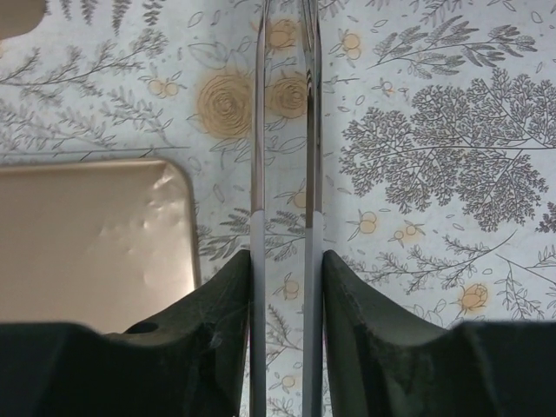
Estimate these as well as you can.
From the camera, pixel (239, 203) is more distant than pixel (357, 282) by 14.7 cm.
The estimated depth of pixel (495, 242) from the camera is 25.4 cm.
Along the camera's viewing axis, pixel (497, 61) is 24.2 cm out.
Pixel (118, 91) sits 24.4 cm from the camera.
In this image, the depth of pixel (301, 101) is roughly 24.5 cm.
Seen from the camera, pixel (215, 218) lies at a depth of 25.2 cm.
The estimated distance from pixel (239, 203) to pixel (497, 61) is 19.4 cm.
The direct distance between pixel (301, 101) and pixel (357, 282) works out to 16.7 cm.
